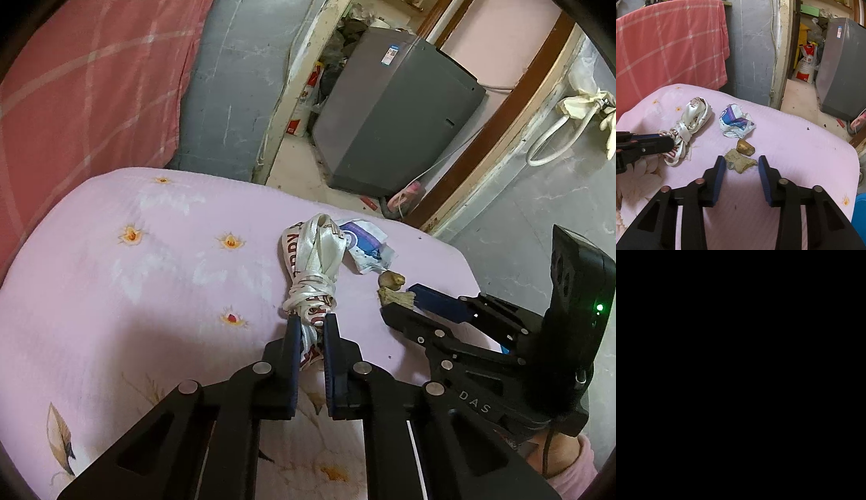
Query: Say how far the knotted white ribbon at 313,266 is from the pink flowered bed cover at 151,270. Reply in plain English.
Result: Approximately 90 millimetres.
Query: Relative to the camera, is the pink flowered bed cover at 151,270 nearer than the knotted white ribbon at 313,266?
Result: yep
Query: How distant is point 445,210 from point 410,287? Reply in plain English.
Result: Roughly 826 millimetres in a straight line.
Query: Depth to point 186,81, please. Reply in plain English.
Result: Roughly 323 millimetres.
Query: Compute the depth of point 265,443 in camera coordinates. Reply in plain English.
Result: Roughly 80 millimetres.
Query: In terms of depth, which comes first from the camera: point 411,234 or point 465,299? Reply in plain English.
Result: It looks like point 465,299 is nearer.
